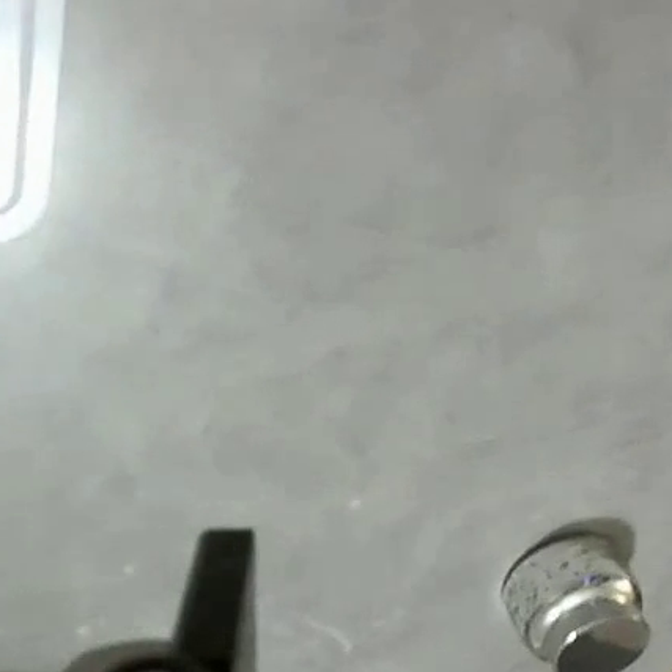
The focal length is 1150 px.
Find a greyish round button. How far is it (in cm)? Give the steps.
Pixel: (567, 589)
Edges: (524, 641), (632, 577)
Size in the image = √((632 - 524)² + (641 - 577)²) = 126 px
True size ≈ 7.8 cm
Distance from the camera = focal length × true size / size in the image = 1150 × 7.8 / 126 = 71.2 cm
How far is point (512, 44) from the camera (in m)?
0.49
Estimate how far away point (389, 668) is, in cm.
75.1
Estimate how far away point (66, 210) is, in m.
0.48
